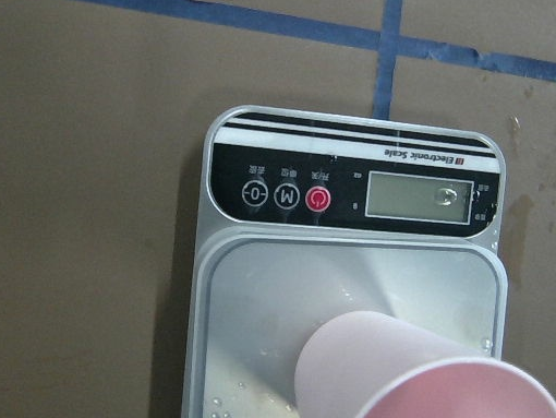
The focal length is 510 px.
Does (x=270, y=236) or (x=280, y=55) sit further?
(x=280, y=55)

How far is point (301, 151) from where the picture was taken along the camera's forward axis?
0.747ft

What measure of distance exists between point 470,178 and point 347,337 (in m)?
0.105

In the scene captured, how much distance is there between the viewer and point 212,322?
0.213 meters

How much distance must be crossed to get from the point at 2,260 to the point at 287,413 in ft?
0.469

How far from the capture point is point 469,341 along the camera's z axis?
0.779 feet

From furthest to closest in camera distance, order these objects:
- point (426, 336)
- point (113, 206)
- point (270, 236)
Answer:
point (113, 206), point (270, 236), point (426, 336)

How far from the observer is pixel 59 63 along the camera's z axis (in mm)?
226

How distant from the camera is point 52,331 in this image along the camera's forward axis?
0.768ft

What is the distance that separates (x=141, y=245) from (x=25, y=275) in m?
0.052

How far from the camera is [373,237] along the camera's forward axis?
0.768ft

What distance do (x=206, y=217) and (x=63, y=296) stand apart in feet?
0.250

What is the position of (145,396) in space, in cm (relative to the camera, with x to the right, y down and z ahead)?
(-6.3, 9.0, 24.4)

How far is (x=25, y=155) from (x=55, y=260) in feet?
0.159

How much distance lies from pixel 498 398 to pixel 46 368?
19.2cm

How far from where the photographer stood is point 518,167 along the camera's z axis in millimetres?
272

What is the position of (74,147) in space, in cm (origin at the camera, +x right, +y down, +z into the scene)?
(-9.1, -2.8, 23.0)

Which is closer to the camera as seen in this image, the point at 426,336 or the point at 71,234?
the point at 426,336

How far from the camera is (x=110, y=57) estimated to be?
9.03 inches

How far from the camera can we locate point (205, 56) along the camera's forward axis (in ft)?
0.778

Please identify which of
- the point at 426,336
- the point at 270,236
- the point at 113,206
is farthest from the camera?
the point at 113,206

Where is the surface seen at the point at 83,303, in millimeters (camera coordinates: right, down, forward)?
(-90, 44, 236)
